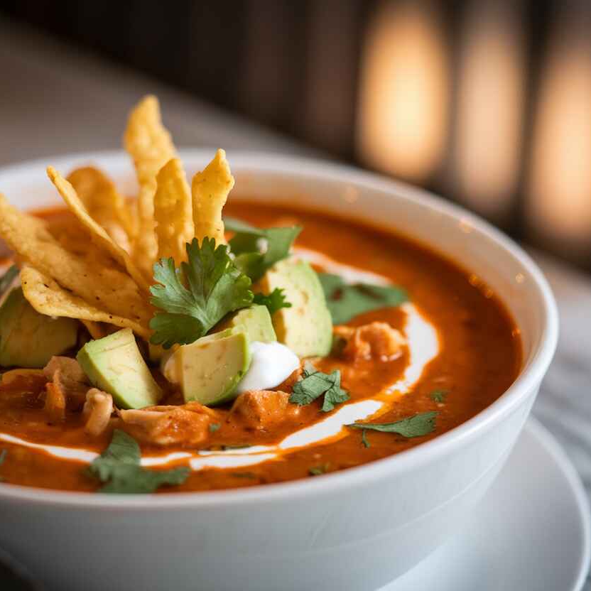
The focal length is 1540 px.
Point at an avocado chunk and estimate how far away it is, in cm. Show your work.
Position in the image: (302, 310)
Endpoints: (283, 260), (319, 356)
Span in the image = √((319 − 283)² + (356 − 260)²) = 103 px
Real span ≈ 2.6 cm
Distance = focal length × real span / span in the image = 1540 × 2.6 / 103 = 38.9 cm
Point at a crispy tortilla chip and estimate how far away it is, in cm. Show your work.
Position in the image: (147, 165)
Endpoints: (147, 272), (150, 95)
Span in the image = √((150 − 147)² + (272 − 95)²) = 177 px
Real span ≈ 4.8 cm
Distance = focal length × real span / span in the image = 1540 × 4.8 / 177 = 41.8 cm
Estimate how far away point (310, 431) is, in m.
0.35
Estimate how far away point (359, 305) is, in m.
0.42
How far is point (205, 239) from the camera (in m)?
0.37
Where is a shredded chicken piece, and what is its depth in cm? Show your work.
Position in the image: (170, 423)
Endpoints: (123, 422), (216, 416)
Span in the image = √((216 − 123)² + (422 − 416)²) = 93 px
Real span ≈ 2.1 cm
Distance = focal length × real span / span in the image = 1540 × 2.1 / 93 = 34.8 cm
